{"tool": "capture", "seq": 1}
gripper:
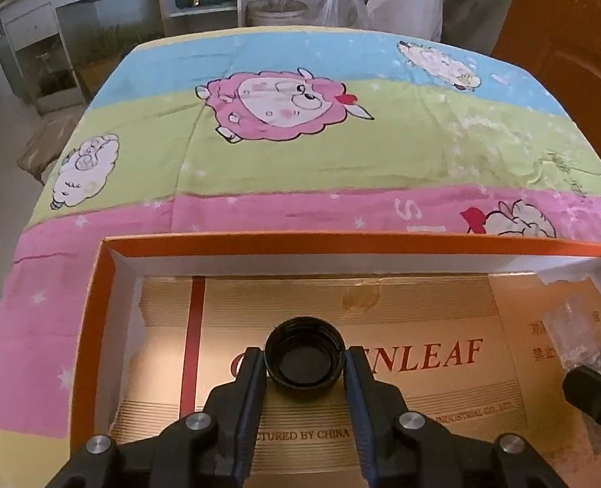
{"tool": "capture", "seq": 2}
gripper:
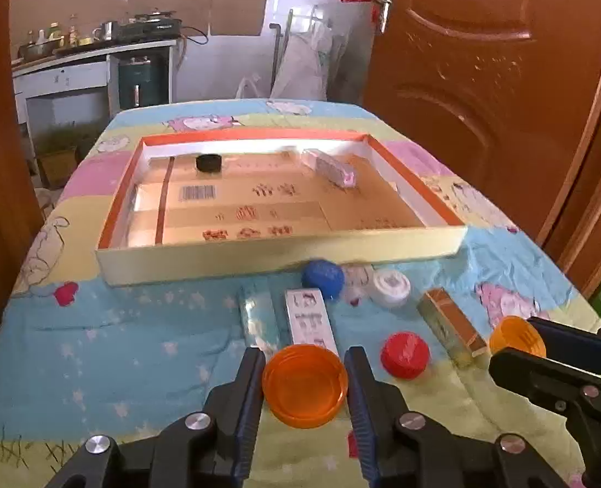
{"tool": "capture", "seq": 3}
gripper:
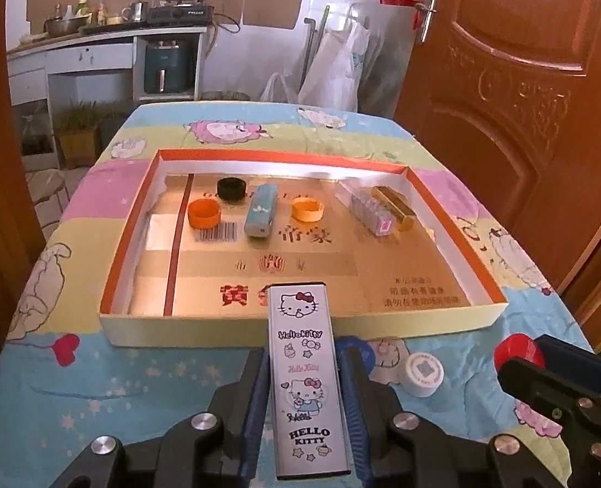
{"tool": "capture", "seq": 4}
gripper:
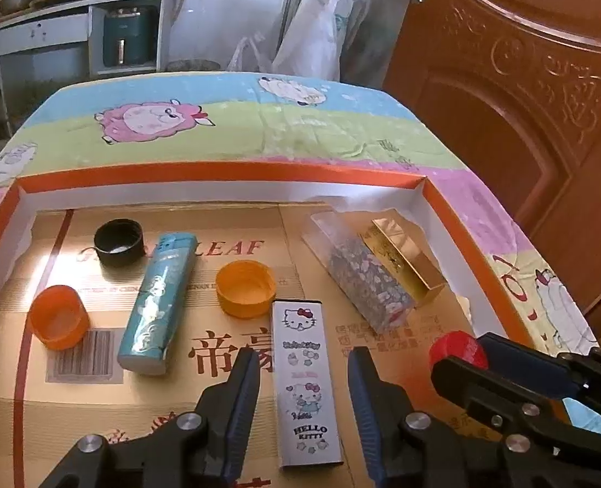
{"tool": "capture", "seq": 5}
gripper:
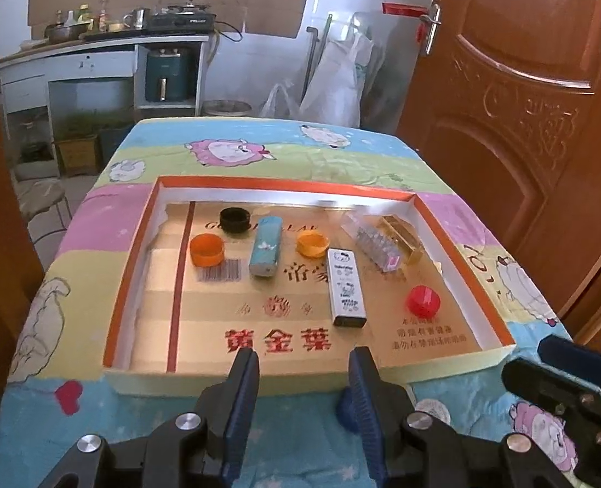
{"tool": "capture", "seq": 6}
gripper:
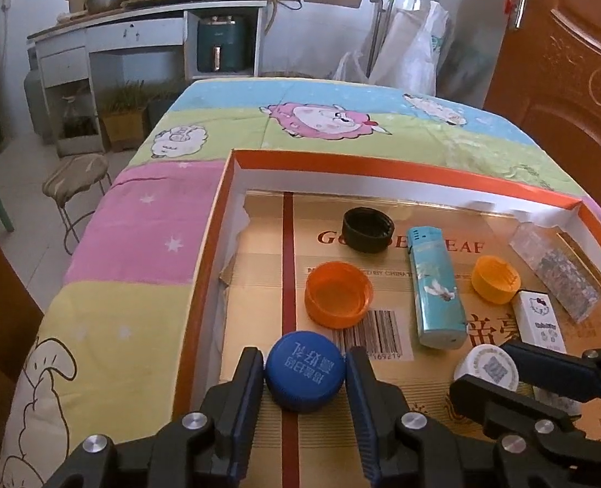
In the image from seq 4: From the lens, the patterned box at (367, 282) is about 17 cm away.
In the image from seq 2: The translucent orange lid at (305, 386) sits 11 cm from the camera.
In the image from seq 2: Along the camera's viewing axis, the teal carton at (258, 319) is 20 cm out.
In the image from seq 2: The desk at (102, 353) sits 17 cm from the camera.
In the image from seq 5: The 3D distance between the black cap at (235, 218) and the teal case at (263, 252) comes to 7 cm.
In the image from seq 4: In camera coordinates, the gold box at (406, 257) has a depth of 19 cm.
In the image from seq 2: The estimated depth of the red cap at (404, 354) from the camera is 19 cm.
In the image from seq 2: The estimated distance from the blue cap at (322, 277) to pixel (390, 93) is 97 cm.
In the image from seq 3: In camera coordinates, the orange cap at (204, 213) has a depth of 29 cm.
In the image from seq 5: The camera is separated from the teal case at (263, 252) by 28 cm.
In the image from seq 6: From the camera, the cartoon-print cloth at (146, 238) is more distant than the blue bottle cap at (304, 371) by 7 cm.
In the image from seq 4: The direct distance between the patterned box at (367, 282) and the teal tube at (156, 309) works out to 10 cm.
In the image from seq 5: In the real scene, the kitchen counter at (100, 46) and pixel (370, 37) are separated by 159 cm, point to point.
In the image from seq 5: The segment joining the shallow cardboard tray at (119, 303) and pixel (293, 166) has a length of 32 cm.
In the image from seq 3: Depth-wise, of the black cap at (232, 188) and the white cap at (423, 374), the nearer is the white cap.
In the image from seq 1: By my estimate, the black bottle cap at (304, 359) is 13 cm from the camera.
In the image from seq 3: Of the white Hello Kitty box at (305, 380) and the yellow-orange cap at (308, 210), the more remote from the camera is the yellow-orange cap.
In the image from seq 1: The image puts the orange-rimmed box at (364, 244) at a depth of 14 cm.
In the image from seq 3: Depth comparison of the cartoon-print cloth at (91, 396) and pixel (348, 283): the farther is pixel (348, 283).
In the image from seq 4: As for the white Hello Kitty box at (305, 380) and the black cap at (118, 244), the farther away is the black cap.
